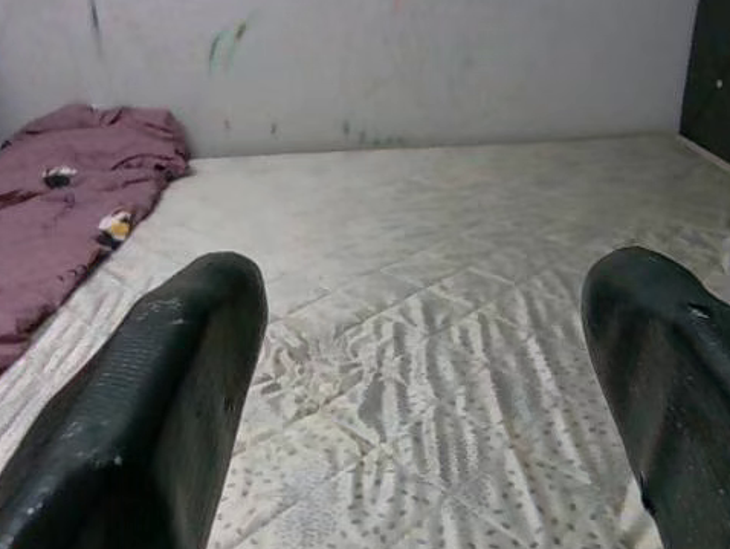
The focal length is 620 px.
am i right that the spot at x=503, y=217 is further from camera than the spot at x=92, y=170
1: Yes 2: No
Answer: 2
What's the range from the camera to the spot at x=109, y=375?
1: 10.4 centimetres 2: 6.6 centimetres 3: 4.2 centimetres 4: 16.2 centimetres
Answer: 2
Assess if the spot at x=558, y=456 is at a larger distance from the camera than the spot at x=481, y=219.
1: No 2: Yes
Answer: 1
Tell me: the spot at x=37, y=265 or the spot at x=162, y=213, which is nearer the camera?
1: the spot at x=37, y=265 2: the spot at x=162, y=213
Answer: 1
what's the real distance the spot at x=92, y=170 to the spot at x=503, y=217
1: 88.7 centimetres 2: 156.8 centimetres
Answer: 1
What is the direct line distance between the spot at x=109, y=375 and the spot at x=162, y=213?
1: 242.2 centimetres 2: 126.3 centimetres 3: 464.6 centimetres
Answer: 2
